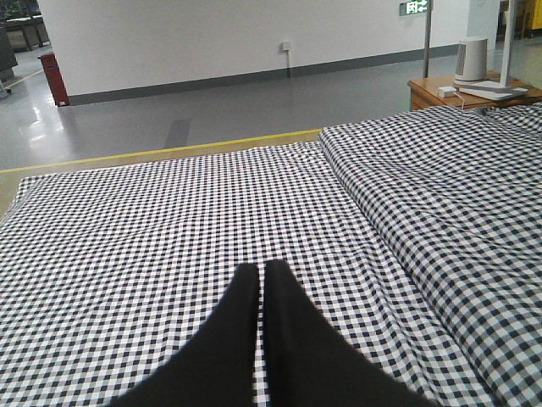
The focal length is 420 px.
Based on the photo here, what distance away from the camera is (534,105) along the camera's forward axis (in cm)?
141.6

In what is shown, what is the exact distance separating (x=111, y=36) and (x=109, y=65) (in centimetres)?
30.7

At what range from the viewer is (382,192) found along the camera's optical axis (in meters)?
0.95

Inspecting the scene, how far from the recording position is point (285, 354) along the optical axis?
0.07 m

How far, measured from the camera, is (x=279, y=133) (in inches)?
120.89

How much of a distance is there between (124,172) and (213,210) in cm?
47.2

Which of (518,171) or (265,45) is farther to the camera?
(265,45)

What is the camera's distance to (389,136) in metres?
1.24

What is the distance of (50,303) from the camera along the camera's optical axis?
0.83 metres

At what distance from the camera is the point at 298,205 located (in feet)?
3.51

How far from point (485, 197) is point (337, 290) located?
365 mm

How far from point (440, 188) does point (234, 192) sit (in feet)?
1.77

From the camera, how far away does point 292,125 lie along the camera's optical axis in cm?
319.6

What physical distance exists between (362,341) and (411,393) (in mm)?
654

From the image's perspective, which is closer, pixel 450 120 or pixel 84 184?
pixel 450 120

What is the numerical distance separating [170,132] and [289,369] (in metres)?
3.45

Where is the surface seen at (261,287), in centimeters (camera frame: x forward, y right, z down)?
(9.9, 0.0, 2.4)

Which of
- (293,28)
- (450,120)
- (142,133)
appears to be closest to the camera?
(450,120)

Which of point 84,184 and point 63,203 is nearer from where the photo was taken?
point 63,203

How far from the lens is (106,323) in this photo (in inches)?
30.09

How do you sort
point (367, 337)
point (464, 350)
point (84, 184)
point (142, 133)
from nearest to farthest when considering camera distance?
point (464, 350) < point (367, 337) < point (84, 184) < point (142, 133)

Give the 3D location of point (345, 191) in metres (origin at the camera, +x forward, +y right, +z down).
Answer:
(1.106, 0.225, 0.013)

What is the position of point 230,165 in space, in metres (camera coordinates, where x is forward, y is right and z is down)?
(1.359, -0.097, -0.066)
